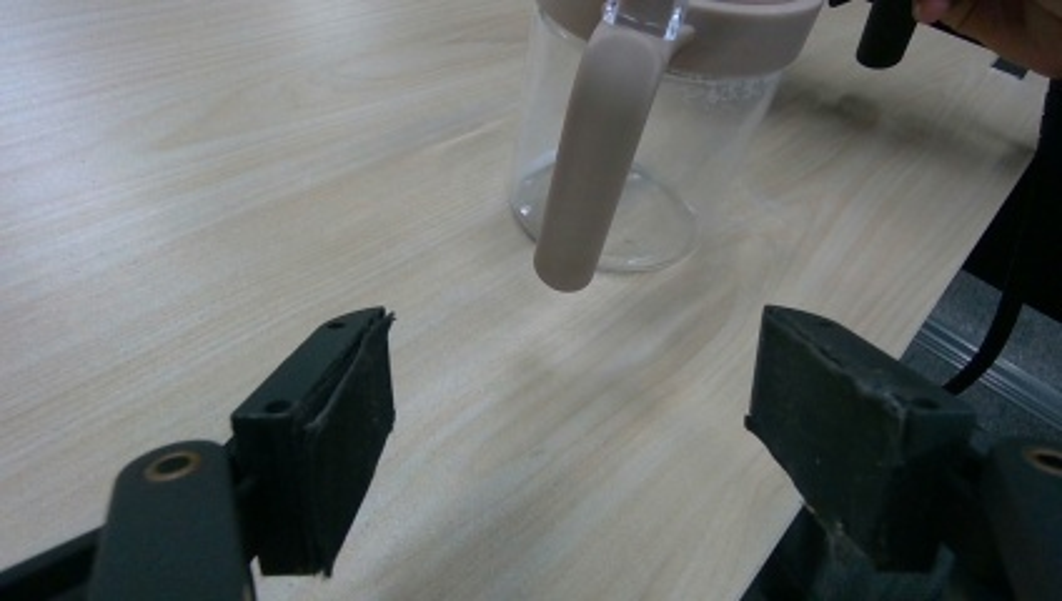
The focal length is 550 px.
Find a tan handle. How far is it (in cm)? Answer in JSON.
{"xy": [624, 56], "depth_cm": 11.7}
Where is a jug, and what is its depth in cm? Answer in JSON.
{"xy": [654, 71], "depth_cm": 11.8}
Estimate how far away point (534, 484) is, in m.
0.14
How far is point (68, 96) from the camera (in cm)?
22.3
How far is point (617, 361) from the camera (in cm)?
17.4
